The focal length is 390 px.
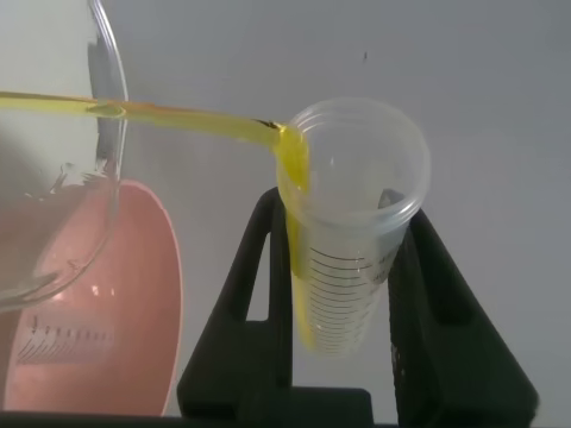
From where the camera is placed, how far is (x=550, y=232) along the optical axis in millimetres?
287

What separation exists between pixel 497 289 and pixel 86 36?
0.361 m

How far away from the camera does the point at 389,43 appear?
10.21 inches

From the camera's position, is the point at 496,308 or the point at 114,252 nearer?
the point at 114,252

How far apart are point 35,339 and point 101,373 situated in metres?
0.044

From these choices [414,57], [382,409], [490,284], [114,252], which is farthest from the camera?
[382,409]

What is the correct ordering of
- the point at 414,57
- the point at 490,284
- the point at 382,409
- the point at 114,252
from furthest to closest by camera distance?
the point at 382,409 > the point at 490,284 > the point at 414,57 > the point at 114,252

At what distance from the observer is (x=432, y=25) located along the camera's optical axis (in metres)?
0.254

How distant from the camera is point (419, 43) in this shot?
0.846ft

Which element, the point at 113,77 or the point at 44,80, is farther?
the point at 113,77

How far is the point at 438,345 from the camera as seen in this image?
0.236 feet

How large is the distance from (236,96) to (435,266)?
22.2 centimetres

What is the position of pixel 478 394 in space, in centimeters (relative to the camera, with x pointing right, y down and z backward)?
(3.3, 3.0, -6.3)

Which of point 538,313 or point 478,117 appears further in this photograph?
point 538,313

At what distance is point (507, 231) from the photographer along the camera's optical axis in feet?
0.950

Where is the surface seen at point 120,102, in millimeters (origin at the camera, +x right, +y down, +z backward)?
(-116, -79, -279)

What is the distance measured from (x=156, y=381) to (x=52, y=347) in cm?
6.0

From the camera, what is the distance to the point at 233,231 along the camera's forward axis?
1.006ft

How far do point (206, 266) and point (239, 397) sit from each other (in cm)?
25.8

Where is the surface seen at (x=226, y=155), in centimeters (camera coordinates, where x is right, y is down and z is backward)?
(-4.3, -4.3, -28.9)

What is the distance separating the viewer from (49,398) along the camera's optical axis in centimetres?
21.3

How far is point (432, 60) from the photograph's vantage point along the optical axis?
0.854ft
